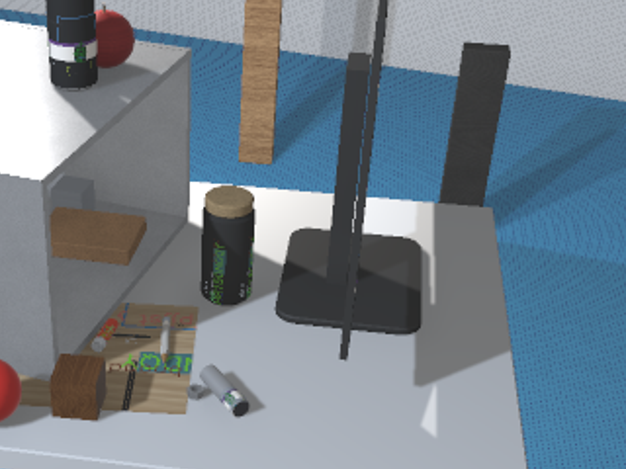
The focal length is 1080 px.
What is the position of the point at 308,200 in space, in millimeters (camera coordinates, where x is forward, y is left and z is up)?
(1534, 8, 47)

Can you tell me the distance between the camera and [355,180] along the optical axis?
4.118 feet

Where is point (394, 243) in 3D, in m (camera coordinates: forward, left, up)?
(1.422, -0.103, -0.012)

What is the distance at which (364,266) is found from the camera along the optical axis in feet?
4.477

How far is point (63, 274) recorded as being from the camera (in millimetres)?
1296

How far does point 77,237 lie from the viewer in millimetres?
1334

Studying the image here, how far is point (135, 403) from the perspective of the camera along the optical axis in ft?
3.624

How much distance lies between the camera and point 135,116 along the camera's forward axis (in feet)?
4.573

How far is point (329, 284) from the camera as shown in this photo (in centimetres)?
132.2

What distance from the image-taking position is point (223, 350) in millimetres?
1201

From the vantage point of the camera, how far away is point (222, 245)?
4.050ft

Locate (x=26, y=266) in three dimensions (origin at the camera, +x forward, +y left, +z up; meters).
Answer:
(1.061, 0.286, -0.031)
